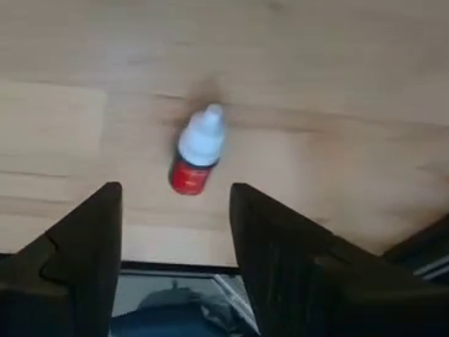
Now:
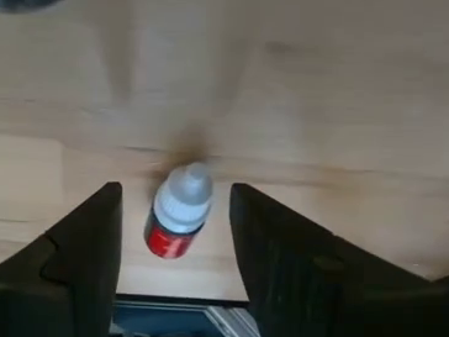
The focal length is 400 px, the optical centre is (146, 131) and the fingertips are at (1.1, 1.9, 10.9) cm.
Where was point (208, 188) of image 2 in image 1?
[222, 127]
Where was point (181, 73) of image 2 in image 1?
[205, 28]
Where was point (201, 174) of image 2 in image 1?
[218, 112]
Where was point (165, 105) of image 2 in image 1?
[190, 56]
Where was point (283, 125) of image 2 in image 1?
[279, 75]
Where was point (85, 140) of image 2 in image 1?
[124, 89]
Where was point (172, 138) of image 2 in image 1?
[192, 87]
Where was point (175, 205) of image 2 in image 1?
[197, 139]
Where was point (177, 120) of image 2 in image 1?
[197, 70]
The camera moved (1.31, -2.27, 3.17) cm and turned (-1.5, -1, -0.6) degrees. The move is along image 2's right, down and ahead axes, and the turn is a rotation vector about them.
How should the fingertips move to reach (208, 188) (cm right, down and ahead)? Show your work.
Match in image 1: (222, 127)
Lens distortion: small
Corrected for the turn = (222, 127) rotated by (1.5, 1, 0.6) degrees = (229, 117)
Disparity in y = 117 − 188 = -71 px
Pixels from centre = 117 − 131 = -14 px
Depth = (focal length × move down − pixels from centre × move ahead) / disparity = (400 × (-2.27) − (-14) × 3.17) / (-71) = (-908 − (-44.38)) / (-71) = -863.62 / (-71) = 12.2 cm
Right of the camera = (x − centre x) × depth / focal length = (208 − 146) × 12.2 / 400 = 1.9 cm
Down from the camera = (y − centre y) × depth / focal length = (188 − 131) × 12.2 / 400 = 1.7 cm
From the fingertips = (right, down, depth) − fingertips = (1.9, 1.7, 12.2) − (1.1, 1.9, 10.9) = (0.8, -0.2, 1.3) cm
Between the fingers? maybe
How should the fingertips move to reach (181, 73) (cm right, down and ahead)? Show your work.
Match in image 1: (205, 28)
Lens distortion: small
Corrected for the turn = (205, 28) rotated by (1.5, 1, 0.6) degrees = (214, 17)
Disparity in y = 17 − 73 = -56 px
Pixels from centre = 17 − 131 = -114 px
Depth = (focal length × move down − pixels from centre × move ahead) / disparity = (400 × (-2.27) − (-114) × 3.17) / (-56) = (-908 − (-361.38)) / (-56) = -546.62 / (-56) = 9.8 cm
Right of the camera = (x − centre x) × depth / focal length = (181 − 146) × 9.8 / 400 = 0.9 cm
Down from the camera = (y − centre y) × depth / focal length = (73 − 131) × 9.8 / 400 = -1.4 cm
From the fingertips = (right, down, depth) − fingertips = (0.9, -1.4, 9.8) − (1.1, 1.9, 10.9) = (-0.2, -3.3, -1.1) cm
Between the fingers? no
